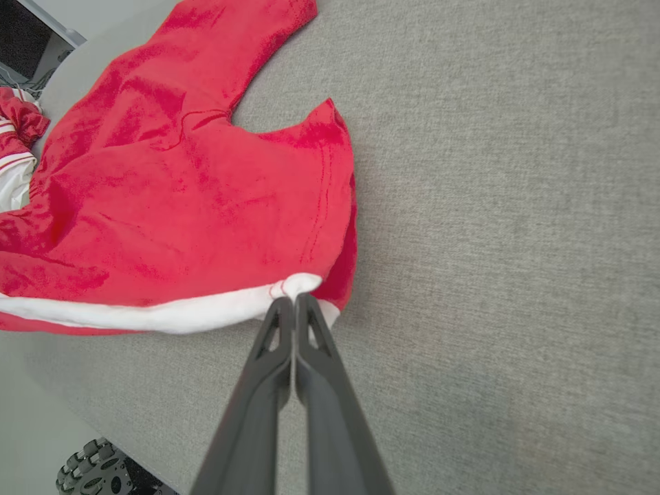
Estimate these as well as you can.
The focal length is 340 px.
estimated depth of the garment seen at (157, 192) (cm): 22.5
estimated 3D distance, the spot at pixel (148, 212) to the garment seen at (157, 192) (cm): 1.5
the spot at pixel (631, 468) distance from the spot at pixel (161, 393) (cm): 21.4
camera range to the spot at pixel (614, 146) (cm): 14.6
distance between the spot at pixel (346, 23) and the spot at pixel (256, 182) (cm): 13.2
